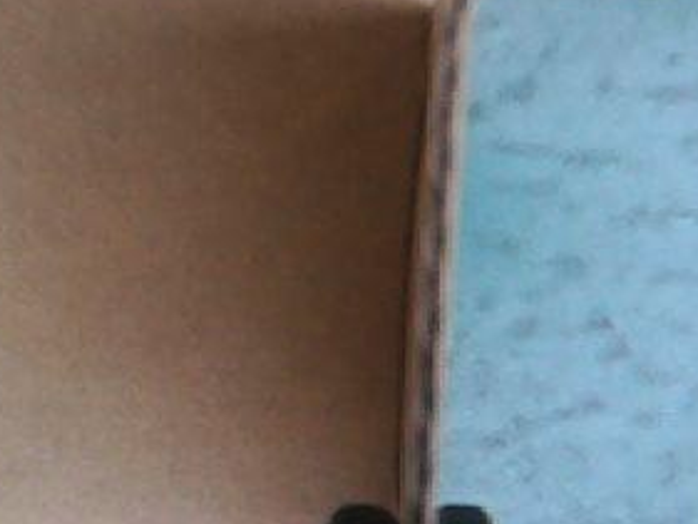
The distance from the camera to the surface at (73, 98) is 13.9 cm.
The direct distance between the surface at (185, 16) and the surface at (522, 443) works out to 7.1 cm.
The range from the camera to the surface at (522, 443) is 16.4 cm.
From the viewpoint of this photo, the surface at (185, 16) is 13.8 cm away.
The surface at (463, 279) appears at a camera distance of 15.5 cm.
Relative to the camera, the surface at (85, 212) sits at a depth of 14.3 cm.
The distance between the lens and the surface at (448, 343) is 15.7 cm.
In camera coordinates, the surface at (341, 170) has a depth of 14.7 cm.
